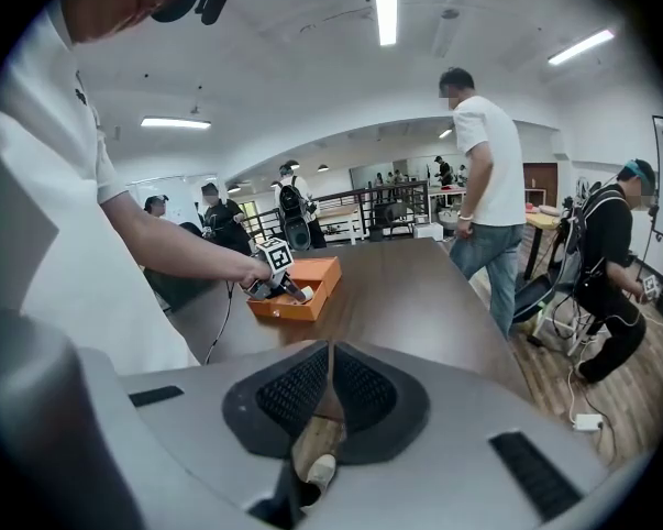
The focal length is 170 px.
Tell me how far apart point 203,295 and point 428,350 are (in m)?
1.019

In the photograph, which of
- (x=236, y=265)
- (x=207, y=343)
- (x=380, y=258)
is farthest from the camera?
(x=380, y=258)

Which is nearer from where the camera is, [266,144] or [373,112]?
[373,112]

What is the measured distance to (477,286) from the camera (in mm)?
1549

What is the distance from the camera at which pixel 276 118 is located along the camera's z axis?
285.0 centimetres

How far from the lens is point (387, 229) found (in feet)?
10.735

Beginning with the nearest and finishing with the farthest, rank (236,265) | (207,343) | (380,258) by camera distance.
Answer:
(236,265) < (207,343) < (380,258)

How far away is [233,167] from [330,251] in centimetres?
458.6

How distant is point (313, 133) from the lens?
293.0cm

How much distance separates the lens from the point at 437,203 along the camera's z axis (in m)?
4.335

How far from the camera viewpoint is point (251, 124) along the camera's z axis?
298.3 cm

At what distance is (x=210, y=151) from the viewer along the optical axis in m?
3.218

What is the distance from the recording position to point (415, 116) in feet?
7.459

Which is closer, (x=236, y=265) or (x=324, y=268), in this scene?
(x=236, y=265)

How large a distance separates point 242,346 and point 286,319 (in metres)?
0.153

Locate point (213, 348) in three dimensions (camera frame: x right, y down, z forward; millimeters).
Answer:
(-355, 256, 410)

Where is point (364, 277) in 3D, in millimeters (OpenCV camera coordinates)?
(124, 48, 616)

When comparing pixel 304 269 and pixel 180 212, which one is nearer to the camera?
pixel 304 269

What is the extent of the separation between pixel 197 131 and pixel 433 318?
5225mm

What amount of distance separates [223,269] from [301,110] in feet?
13.341

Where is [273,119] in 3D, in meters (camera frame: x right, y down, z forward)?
(-1.306, -3.298, 2.867)

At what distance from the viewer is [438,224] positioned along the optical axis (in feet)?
8.379

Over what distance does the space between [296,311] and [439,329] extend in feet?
1.236
